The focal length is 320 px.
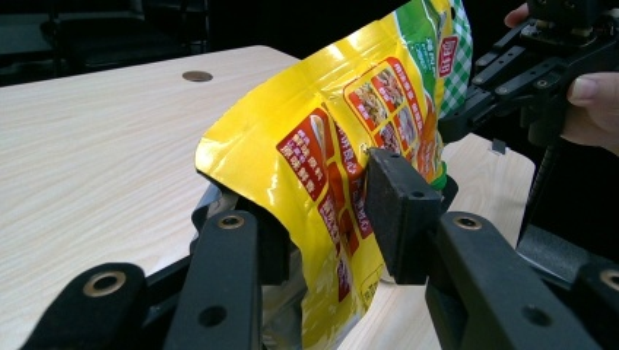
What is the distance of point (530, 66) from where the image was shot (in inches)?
9.51

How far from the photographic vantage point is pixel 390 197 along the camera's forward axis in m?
0.087

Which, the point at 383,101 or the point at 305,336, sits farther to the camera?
the point at 383,101

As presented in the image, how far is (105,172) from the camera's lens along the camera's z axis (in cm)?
31.5

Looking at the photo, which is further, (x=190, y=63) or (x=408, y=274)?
(x=190, y=63)

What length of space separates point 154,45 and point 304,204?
132.7 cm

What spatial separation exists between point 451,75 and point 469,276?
17.7 centimetres

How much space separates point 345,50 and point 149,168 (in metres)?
0.282

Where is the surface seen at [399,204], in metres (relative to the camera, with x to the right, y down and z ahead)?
(0.023, 0.008, 0.081)

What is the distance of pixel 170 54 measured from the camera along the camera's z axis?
3.947 ft

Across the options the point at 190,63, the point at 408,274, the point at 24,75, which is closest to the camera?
the point at 408,274

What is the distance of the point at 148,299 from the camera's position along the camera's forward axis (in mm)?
62

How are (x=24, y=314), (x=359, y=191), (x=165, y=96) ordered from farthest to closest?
1. (x=165, y=96)
2. (x=24, y=314)
3. (x=359, y=191)

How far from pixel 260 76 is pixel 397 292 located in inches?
17.99

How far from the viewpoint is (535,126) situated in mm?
284

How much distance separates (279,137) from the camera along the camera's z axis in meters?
0.088

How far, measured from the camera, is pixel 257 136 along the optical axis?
8.7 centimetres

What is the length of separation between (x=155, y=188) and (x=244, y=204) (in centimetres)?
25.9

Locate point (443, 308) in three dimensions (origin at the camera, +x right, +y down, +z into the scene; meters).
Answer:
(0.030, 0.030, 0.072)

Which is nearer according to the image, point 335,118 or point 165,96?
point 335,118

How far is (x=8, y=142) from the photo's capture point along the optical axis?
1.068ft

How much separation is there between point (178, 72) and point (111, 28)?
3.111 ft

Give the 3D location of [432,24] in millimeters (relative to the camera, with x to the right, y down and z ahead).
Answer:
(65, -80, 166)
